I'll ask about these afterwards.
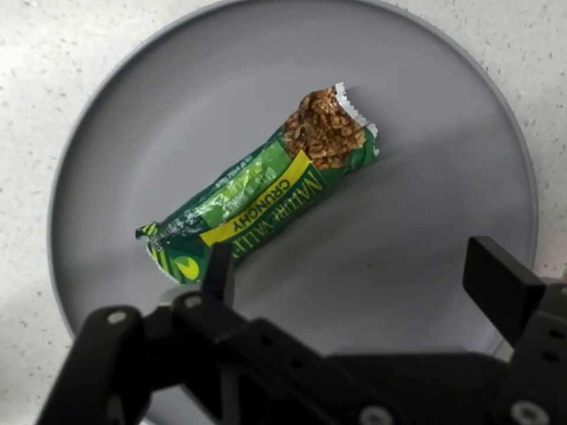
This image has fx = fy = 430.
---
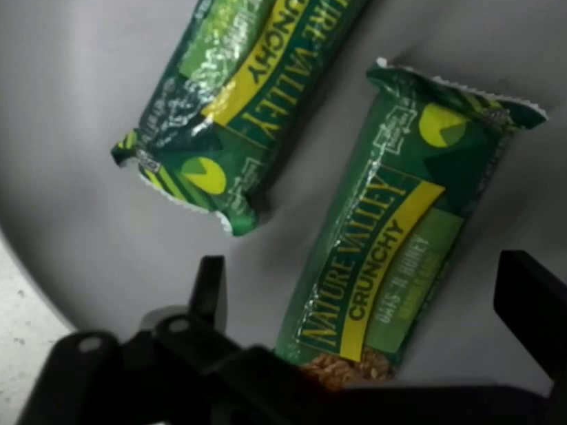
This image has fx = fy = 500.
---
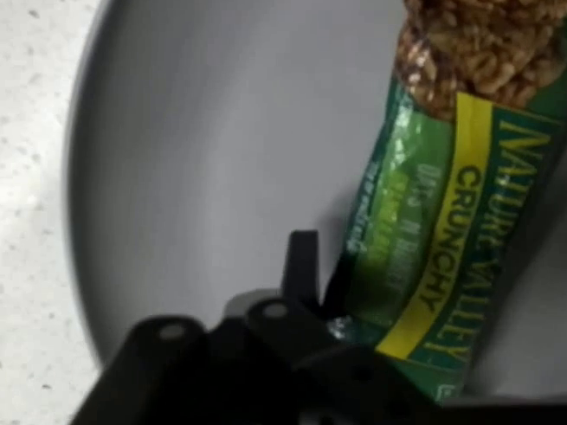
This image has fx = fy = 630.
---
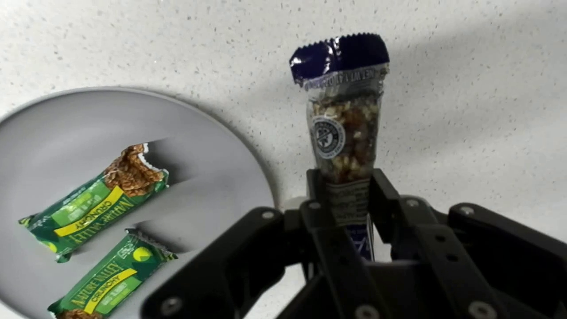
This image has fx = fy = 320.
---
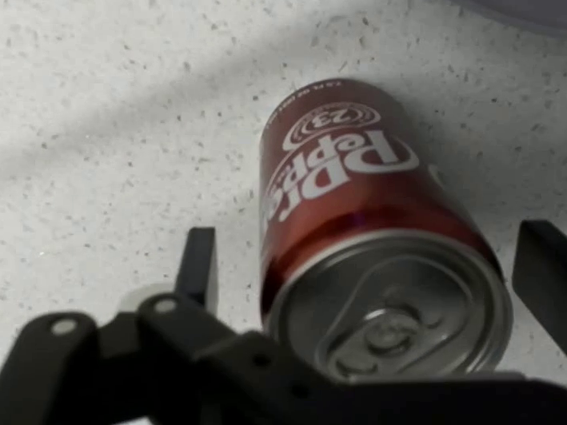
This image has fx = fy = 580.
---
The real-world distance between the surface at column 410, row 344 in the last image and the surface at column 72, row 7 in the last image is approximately 15.3 centimeters.
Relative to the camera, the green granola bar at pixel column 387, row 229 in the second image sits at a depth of 16.0 centimeters.
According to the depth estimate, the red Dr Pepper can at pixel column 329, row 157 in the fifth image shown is 15.1 centimeters from the camera.
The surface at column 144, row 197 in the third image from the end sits 17.6 centimeters from the camera.
